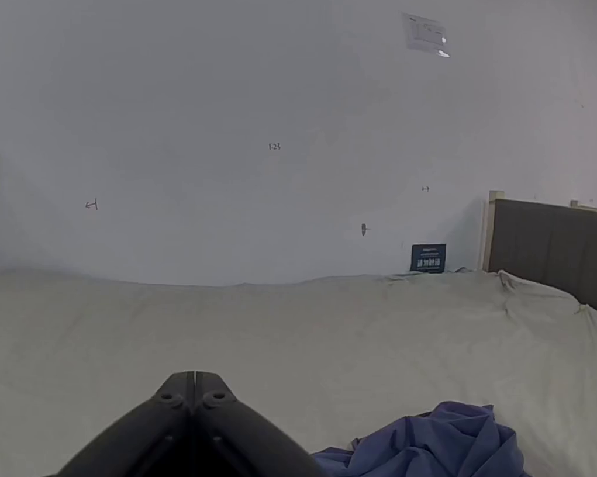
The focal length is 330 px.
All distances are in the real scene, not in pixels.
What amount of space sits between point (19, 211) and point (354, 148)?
1.279 metres

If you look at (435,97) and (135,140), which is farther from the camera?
(435,97)

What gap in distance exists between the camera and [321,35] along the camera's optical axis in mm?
1095

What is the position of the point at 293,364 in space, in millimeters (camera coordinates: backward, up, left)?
(-603, -235, 0)

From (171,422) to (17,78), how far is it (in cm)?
140.8

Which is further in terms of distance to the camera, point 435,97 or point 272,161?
point 435,97

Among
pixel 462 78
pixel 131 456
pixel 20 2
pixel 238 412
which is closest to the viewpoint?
pixel 131 456

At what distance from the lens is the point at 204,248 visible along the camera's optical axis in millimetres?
1111

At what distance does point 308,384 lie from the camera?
0.540 meters

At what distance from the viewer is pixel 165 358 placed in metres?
0.560

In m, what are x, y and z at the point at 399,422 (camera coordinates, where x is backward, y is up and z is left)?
(-0.388, -0.232, -0.145)

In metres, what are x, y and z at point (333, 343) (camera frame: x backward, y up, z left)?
(-0.701, -0.222, -0.083)

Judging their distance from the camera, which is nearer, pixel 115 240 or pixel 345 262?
pixel 115 240

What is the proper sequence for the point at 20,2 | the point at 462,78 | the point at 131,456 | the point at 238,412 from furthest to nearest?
the point at 462,78 > the point at 20,2 > the point at 238,412 > the point at 131,456

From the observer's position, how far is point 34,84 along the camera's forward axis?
2.799ft

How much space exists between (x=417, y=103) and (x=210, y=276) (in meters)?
1.039

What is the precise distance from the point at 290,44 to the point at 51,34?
906mm

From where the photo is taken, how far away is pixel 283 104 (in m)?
1.102

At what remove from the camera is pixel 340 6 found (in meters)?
1.094

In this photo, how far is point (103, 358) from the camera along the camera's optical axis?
51.3cm

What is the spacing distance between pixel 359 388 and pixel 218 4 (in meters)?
1.235

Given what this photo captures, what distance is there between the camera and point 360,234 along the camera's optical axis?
4.083 feet

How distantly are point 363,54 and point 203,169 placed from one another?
0.751m
